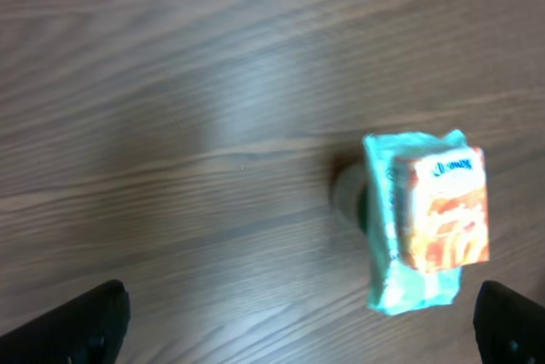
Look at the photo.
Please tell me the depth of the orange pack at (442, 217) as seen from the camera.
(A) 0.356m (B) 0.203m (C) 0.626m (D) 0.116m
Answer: (B) 0.203m
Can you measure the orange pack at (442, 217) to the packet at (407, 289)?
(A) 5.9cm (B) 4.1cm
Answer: (A) 5.9cm
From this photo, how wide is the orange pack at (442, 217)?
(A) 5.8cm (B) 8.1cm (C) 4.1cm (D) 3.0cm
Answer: (A) 5.8cm
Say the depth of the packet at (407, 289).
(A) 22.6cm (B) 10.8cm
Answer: (A) 22.6cm
